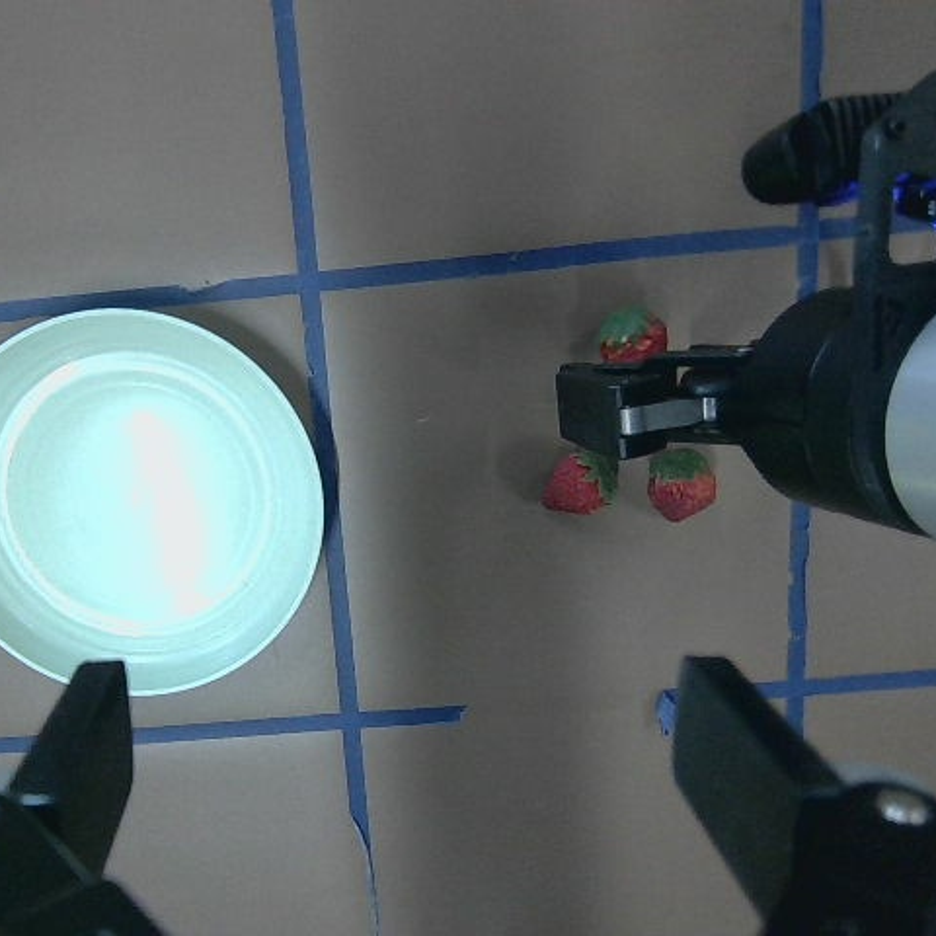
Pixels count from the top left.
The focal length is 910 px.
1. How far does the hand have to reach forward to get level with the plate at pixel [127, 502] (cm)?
30.0cm
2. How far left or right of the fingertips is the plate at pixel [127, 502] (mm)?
left by 124mm
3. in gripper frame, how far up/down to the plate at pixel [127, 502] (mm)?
down by 43mm
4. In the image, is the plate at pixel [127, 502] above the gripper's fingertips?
yes
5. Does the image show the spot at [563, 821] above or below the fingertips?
below
